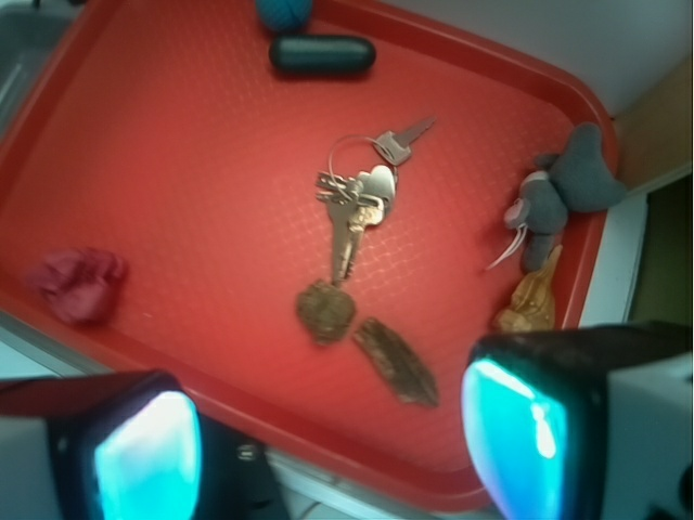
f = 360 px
| estimated width of the chip | 2.5 centimeters |
| the chip len | 6.3 centimeters |
